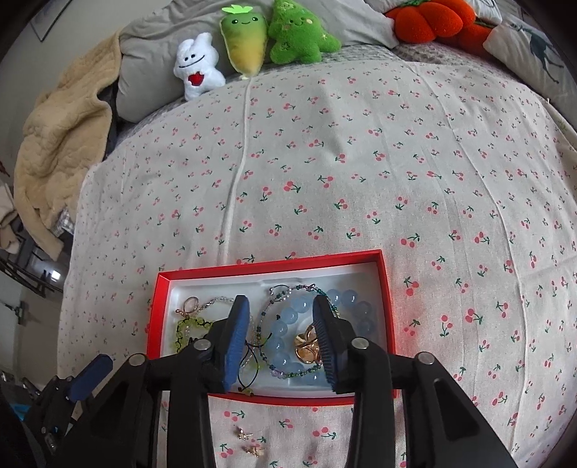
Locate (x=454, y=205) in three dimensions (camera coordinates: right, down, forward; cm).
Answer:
(16.5, -3.0, 17.7)

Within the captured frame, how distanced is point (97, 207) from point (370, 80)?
0.668 meters

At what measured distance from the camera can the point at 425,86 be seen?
250 millimetres

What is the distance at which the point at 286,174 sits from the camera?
245mm

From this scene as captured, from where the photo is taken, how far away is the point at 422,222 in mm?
184

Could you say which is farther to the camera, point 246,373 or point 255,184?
point 255,184

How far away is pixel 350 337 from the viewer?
0.077 metres

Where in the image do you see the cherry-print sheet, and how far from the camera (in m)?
(326, 181), 0.224 m

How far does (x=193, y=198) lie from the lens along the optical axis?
279mm

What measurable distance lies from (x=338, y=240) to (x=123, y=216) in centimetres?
37.7

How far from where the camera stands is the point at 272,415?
5.53 inches

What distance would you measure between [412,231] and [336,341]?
152 mm

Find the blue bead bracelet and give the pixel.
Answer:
(289, 336)

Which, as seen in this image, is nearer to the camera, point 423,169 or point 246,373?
point 246,373

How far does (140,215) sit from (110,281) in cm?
11.8

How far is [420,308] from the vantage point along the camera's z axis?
15.2 cm

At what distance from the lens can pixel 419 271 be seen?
168mm

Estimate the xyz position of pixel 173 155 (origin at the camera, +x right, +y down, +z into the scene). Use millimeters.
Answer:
(-199, -140, 339)

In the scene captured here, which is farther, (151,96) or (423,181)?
(151,96)
